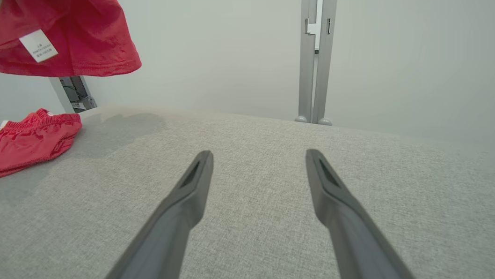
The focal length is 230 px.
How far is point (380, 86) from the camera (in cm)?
57.6
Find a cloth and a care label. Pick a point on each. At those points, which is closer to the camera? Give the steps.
Cloth: pixel (27, 142), depth ≈ 35.0 cm
Care label: pixel (37, 44), depth ≈ 27.3 cm
Depths: 27.3 < 35.0
Answer: care label
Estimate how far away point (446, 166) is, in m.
0.26
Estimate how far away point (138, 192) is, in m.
0.25
